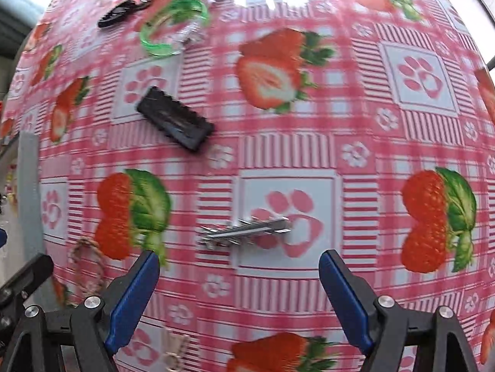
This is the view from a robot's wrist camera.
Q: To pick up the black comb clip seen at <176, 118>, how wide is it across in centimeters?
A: The breadth of the black comb clip seen at <176, 118> is about 2.9 cm.
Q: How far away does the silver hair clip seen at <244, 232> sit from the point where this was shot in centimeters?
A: Relative to the camera, the silver hair clip seen at <244, 232> sits at a depth of 15.5 cm.
